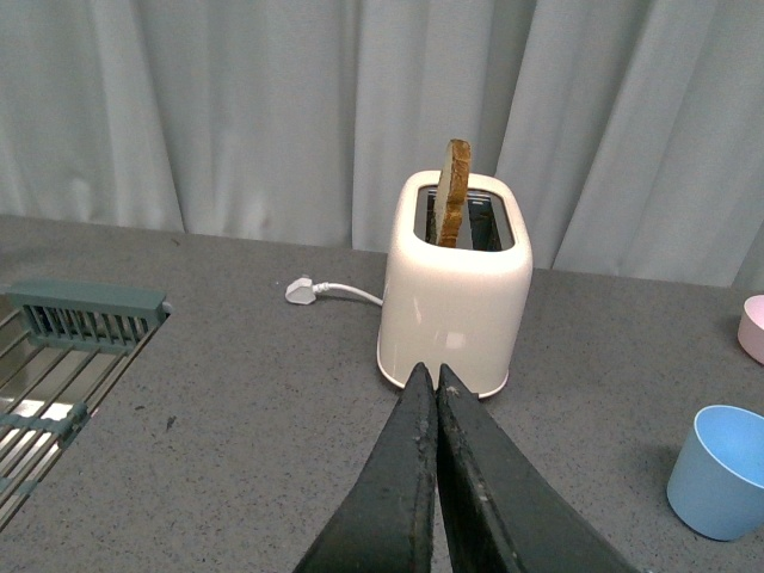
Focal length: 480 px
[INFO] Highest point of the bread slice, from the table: 23.6 cm
